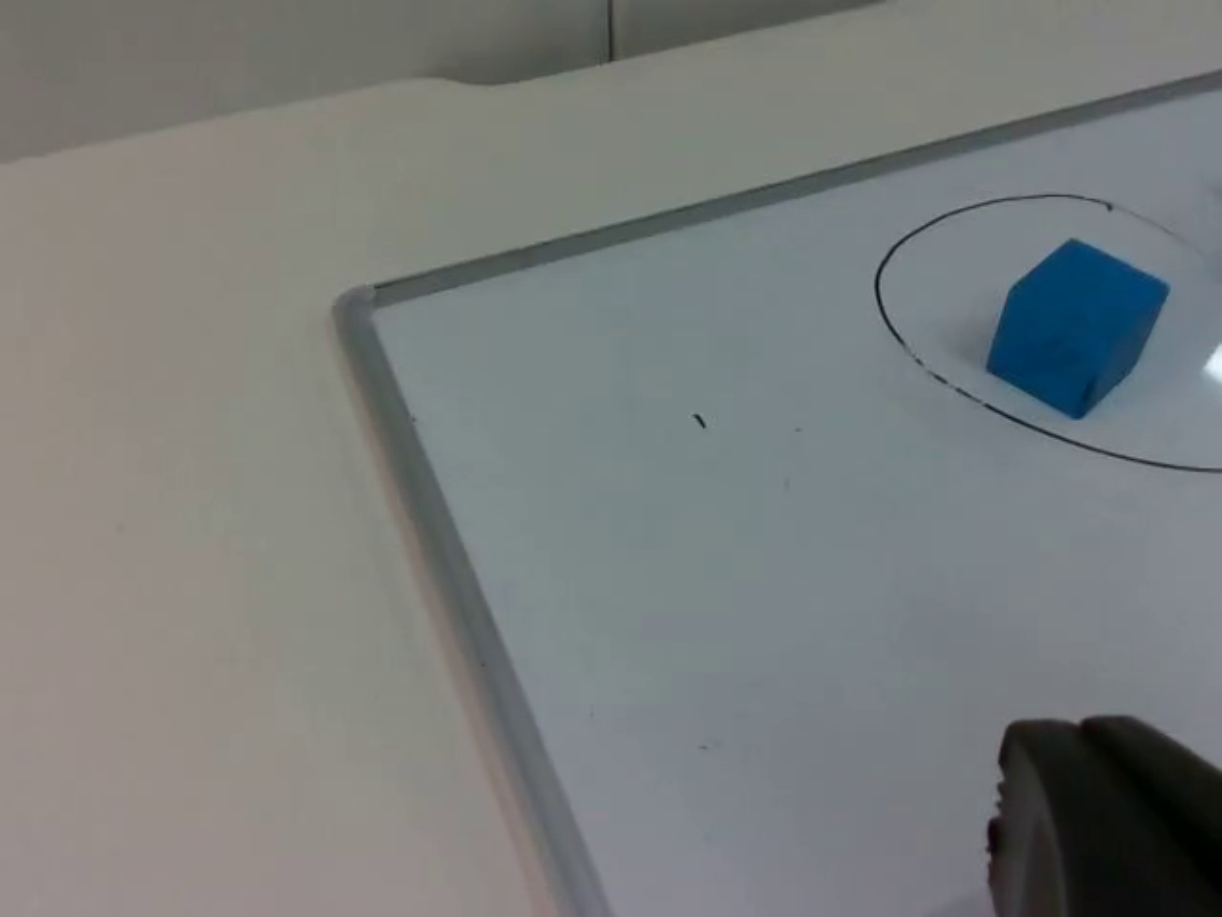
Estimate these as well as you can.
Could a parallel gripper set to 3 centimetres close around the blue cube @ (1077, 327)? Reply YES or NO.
NO
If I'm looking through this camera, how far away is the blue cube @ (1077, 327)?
~50.3 centimetres
